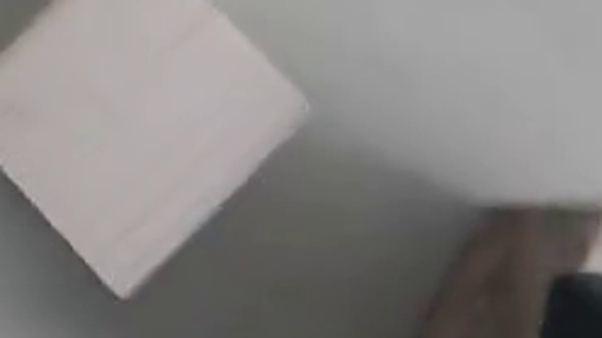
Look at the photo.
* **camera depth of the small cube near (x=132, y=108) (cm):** 22
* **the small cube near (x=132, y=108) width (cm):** 5
